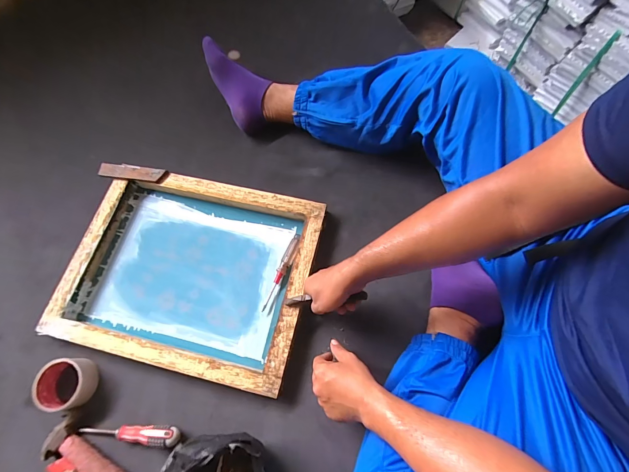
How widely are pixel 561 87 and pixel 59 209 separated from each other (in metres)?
1.106

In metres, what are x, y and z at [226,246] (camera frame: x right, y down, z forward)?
(-0.187, 0.022, 0.686)

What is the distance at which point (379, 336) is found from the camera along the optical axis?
1.991ft

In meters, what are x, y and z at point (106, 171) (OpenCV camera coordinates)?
(-0.457, -0.142, 0.712)

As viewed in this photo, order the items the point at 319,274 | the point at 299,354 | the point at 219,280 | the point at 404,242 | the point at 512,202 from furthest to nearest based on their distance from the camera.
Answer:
the point at 219,280, the point at 299,354, the point at 319,274, the point at 404,242, the point at 512,202

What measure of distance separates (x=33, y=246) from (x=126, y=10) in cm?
81.7

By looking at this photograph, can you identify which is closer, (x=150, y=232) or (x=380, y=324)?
(x=380, y=324)

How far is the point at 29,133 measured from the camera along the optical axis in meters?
0.803

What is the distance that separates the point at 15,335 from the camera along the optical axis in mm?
632

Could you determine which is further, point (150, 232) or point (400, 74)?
point (150, 232)

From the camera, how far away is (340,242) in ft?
2.208

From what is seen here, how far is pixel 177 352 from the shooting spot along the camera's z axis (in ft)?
1.930

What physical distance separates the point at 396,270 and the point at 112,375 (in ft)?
1.835

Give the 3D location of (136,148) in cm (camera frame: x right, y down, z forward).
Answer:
(-41.9, -20.4, 76.3)

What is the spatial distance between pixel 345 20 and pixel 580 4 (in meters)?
0.524

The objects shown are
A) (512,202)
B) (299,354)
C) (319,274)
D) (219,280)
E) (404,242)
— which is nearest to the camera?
(512,202)

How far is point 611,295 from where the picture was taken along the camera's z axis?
0.314 m

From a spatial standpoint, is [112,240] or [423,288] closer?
[423,288]

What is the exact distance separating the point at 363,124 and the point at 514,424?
0.544 m

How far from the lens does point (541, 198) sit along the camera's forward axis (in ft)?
1.076

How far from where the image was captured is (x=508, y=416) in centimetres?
43.3

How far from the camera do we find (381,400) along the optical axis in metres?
0.451

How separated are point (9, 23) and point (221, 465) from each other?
4.510 ft
